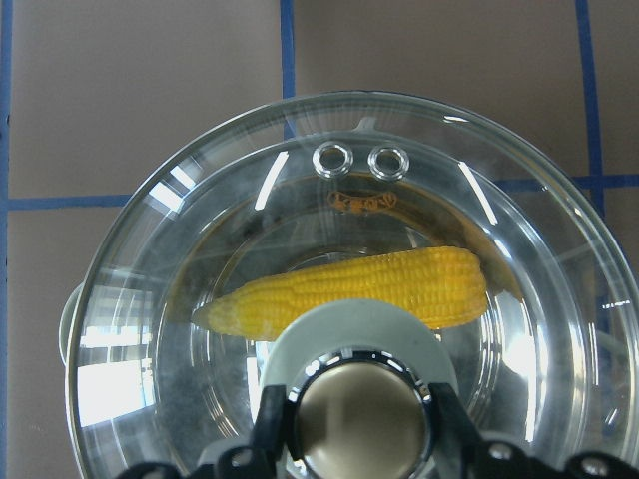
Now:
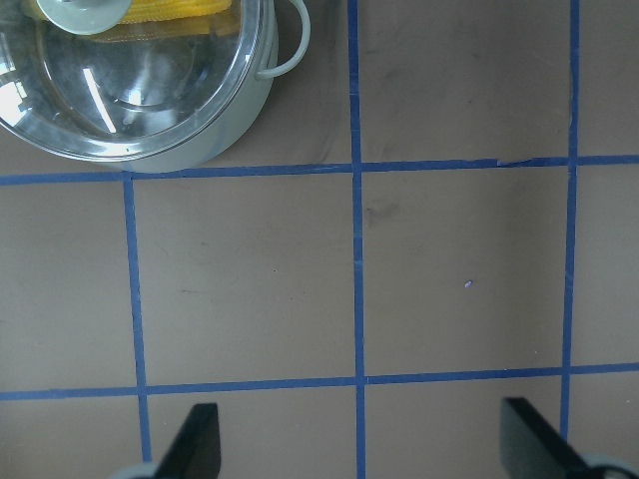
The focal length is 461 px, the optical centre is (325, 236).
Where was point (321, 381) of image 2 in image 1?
out of view
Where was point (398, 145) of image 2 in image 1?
out of view
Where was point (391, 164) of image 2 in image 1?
out of view
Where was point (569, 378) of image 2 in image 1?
out of view
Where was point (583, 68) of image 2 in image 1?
out of view
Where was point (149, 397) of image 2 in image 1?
out of view
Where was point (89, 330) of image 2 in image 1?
out of view
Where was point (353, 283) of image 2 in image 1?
out of view
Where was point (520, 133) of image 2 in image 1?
out of view
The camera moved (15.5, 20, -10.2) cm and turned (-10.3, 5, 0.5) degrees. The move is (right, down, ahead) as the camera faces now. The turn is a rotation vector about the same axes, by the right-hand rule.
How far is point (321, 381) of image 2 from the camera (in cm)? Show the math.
Same point in image 1: out of view, so can't triangulate
Estimated depth ~ 52.0 cm
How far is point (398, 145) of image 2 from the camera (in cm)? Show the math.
Same point in image 1: out of view, so can't triangulate
Estimated depth ~ 49.3 cm
